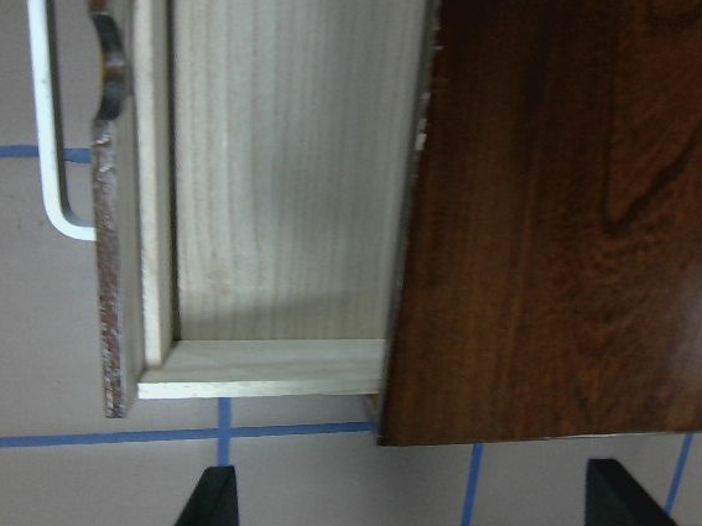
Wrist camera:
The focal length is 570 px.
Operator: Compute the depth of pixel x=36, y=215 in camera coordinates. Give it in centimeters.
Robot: Approximately 44.4 centimeters.
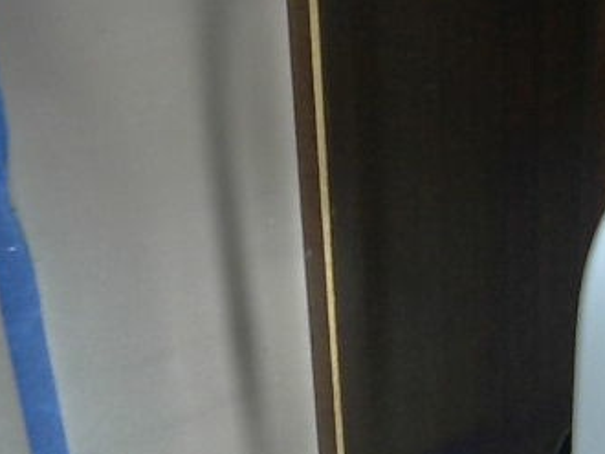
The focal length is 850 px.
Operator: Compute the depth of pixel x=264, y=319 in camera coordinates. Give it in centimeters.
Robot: Approximately 25.8 centimeters.
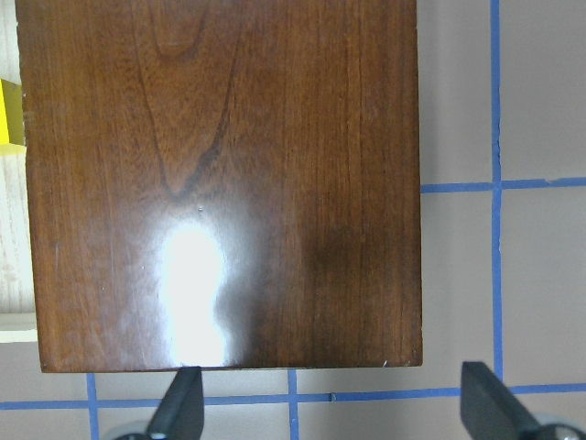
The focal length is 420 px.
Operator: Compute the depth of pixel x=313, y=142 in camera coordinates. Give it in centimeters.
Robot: Approximately 27.8 centimeters.
